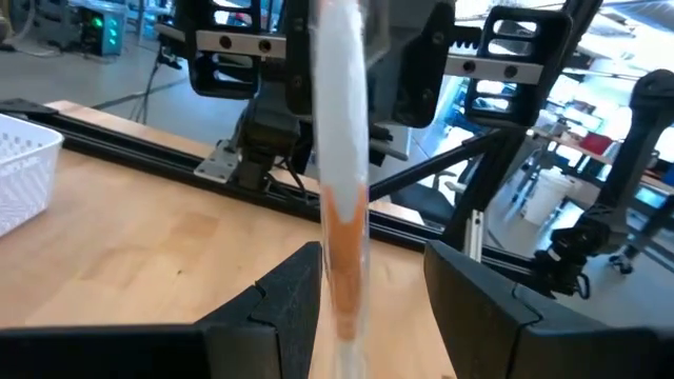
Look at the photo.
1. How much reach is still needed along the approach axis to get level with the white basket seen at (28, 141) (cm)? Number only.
25.9
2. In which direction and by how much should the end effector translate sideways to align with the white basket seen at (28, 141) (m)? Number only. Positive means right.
-0.342
